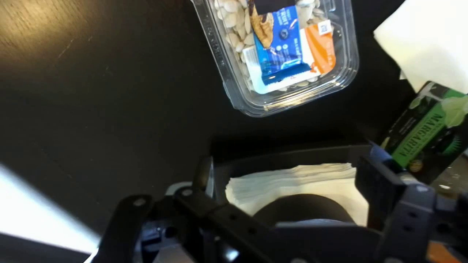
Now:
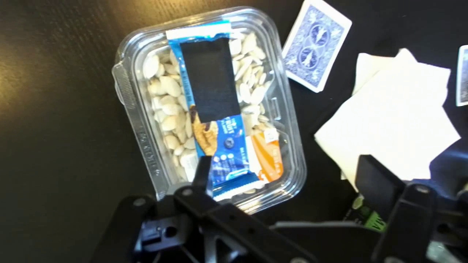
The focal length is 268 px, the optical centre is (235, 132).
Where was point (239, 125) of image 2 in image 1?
[293, 17]
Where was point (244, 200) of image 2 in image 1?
[295, 91]
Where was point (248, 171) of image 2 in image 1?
[301, 61]
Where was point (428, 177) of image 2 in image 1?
out of view
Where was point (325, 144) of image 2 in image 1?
[383, 41]
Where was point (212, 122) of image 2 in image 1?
[268, 14]
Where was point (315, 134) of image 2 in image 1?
[374, 31]
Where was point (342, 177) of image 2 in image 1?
[401, 77]
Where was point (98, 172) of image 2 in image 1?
[175, 69]
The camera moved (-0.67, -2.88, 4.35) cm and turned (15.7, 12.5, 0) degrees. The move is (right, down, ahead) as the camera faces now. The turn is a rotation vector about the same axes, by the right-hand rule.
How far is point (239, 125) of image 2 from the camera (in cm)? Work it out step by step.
Same point in image 1: (293, 17)
Lens distortion: small
With the camera's turn undone = (293, 17) rotated by (-15.7, -12.5, 0) degrees = (231, 98)
Shift in y = 98 − 125 = -27 px
Pixels from centre = 98 − 132 = -34 px
Depth = (focal length × move down − pixels from centre × move ahead) / shift = (268 × (-2.88) − (-34) × 4.35) / (-27) = (-771.84 − (-147.9)) / (-27) = -623.94 / (-27) = 23.1 cm
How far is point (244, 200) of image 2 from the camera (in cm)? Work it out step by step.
Same point in image 1: (295, 91)
Lens distortion: small
With the camera's turn undone = (295, 91) rotated by (-15.7, -12.5, 0) degrees = (235, 165)
Shift in y = 165 − 200 = -35 px
Pixels from centre = 165 − 132 = 33 px
Depth = (focal length × move down − pixels from centre × move ahead) / shift = (268 × (-2.88) − 33 × 4.35) / (-35) = (-771.84 − 143.55) / (-35) = -915.39 / (-35) = 26.2 cm
